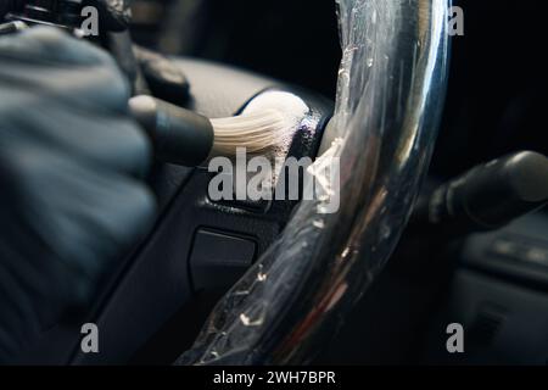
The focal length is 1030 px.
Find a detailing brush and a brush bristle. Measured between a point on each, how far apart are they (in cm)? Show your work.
Detailing brush: pixel (205, 132), depth ≈ 55.6 cm
Brush bristle: pixel (249, 133), depth ≈ 61.1 cm
Offset in the image plane ≈ 2.3 cm
Depth offset = 61.1 - 55.6 = 5.5 cm
Straight-line distance = √(offset in the image plane² + depth offset²) = √(2.3² + 5.5²) = 6.0 cm
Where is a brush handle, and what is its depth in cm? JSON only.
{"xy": [174, 131], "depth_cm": 53.8}
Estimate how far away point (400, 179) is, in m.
0.537
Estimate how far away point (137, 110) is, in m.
0.526
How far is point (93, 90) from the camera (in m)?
0.481
